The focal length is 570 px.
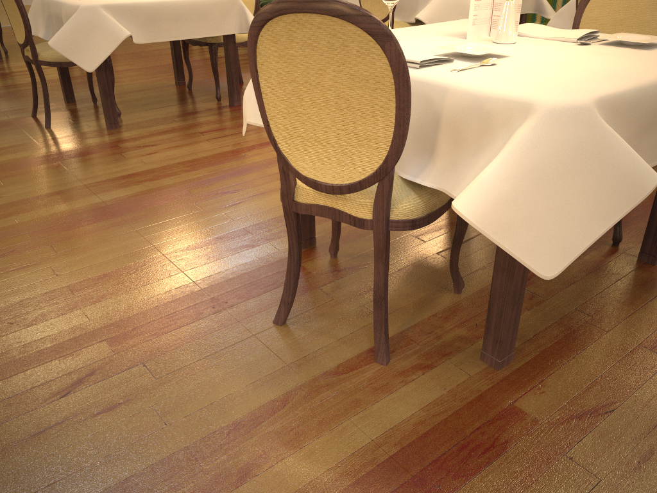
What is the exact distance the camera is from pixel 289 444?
4.44 ft

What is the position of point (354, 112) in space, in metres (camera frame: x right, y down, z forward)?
(0.06, -0.31, 1.34)

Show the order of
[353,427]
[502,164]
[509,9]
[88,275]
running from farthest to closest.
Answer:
[88,275], [509,9], [353,427], [502,164]

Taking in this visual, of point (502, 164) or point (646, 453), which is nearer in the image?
point (502, 164)

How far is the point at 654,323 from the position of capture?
176 centimetres

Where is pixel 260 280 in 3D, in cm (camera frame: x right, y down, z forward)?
(-24, 12, 201)

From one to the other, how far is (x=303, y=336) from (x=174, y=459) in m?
0.54

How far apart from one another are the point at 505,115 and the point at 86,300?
1.45 m

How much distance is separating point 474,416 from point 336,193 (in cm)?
66

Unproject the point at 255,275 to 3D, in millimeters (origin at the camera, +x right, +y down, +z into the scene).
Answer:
(-262, 103, 2049)

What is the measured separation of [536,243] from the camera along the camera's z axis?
4.00 ft

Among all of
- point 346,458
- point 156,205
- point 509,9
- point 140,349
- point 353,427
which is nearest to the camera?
point 346,458

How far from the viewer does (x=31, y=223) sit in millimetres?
2458

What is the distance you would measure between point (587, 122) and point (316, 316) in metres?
0.98

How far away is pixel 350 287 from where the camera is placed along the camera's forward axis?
197 centimetres

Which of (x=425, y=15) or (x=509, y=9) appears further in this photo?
(x=425, y=15)

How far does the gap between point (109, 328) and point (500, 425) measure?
1179mm

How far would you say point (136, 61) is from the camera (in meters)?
5.85

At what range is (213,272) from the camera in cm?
207

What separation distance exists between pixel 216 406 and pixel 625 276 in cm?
148

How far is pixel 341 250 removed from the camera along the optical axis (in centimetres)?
220

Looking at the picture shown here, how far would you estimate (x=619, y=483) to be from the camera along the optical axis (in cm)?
125

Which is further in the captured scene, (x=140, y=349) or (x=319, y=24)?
(x=140, y=349)
